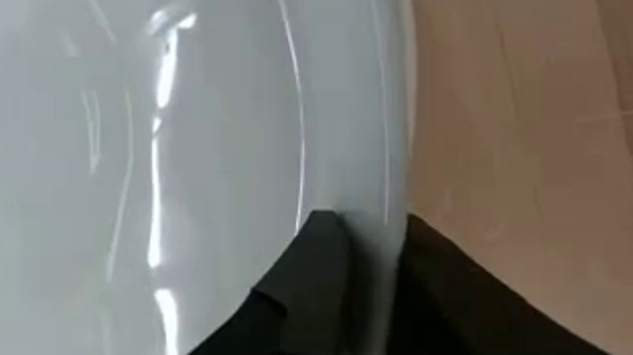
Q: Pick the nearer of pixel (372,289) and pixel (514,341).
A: Pixel (514,341).
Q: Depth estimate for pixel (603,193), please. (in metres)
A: Approx. 0.160 m.
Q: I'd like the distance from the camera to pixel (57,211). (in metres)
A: Approx. 0.178 m.
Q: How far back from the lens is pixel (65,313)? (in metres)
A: Approx. 0.176 m.
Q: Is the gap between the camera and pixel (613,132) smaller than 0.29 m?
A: Yes.
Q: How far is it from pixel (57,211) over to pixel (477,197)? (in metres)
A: Approx. 0.112 m.
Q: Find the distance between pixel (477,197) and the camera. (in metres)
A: Approx. 0.169 m.
